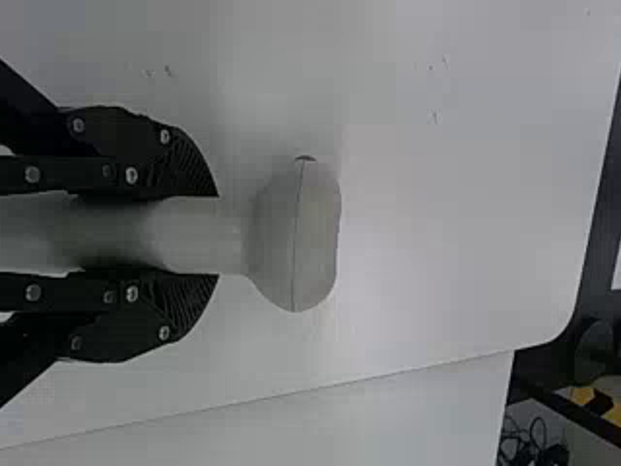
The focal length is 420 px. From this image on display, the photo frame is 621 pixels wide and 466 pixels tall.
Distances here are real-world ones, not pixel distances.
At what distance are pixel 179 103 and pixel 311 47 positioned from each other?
7.7 centimetres

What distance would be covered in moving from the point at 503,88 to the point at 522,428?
1874 mm

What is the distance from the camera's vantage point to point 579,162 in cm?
35.3

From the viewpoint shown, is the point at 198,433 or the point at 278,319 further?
the point at 198,433

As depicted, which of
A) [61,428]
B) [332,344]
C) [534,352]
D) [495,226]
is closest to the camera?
[61,428]

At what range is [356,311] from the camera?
0.273 meters

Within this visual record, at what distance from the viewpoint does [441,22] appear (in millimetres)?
261

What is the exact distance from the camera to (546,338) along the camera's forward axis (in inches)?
14.90

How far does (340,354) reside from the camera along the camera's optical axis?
0.273 meters

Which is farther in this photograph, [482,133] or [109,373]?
[482,133]

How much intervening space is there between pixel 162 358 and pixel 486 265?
0.238 meters

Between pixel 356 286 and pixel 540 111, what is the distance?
20.6 cm

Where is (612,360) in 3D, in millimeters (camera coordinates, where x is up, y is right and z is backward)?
(-564, 1332, -1738)

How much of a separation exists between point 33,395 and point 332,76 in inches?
8.45

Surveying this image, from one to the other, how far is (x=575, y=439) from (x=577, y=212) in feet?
6.589

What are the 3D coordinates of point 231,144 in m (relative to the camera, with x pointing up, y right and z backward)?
(0.045, -0.039, -0.219)

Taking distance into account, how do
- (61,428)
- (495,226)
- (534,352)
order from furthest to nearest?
(534,352) → (495,226) → (61,428)

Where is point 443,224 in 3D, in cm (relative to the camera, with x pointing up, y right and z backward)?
(0.6, 9.5, -29.3)

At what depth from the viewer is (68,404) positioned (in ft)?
0.683

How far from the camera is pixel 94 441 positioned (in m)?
0.254

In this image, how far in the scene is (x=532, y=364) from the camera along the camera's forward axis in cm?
168.3

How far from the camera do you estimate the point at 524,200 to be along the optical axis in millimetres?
329

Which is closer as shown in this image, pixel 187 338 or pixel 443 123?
pixel 187 338
